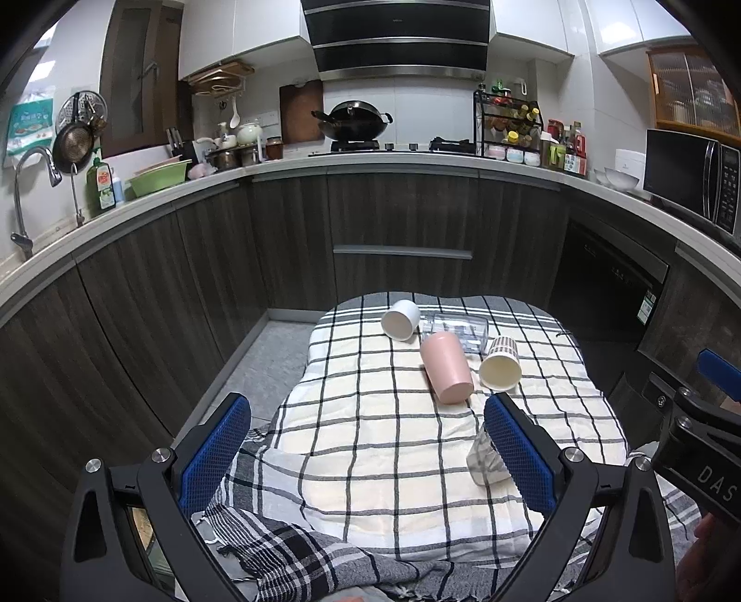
Q: Using depth, how far is the pink cup at 443,358 from the small cup at 500,373? Tell me briefly.
A: Straight line: 0.108 metres.
Q: Set the gripper width for the pink cup at 443,358: how wide is it? Tell me briefly.
A: I'd estimate 0.067 metres.
Q: which of the cloth at 359,458 and the pink cup at 443,358 does the camera see from farther away
Tell me briefly.
A: Looks like the pink cup.
Q: How far from the camera would you say the small cup at 500,373 is? Tell me briefly.
A: 0.441 metres, roughly.
